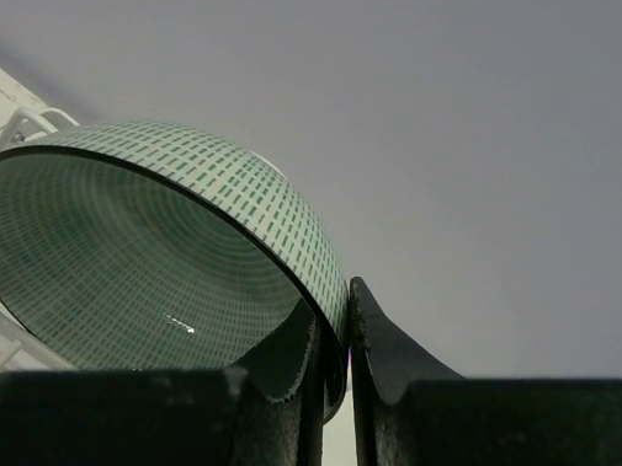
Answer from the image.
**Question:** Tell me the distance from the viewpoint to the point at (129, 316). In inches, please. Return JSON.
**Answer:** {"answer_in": 6.9}

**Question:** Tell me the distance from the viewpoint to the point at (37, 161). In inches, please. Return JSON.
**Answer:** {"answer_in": 5.3}

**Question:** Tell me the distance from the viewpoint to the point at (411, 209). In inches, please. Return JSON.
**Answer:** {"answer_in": 16.8}

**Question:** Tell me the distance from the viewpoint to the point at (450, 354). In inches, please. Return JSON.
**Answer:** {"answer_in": 22.0}

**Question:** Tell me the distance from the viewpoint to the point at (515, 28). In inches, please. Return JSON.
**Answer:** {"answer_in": 11.8}

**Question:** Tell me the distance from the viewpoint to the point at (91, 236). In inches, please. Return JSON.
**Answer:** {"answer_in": 6.5}

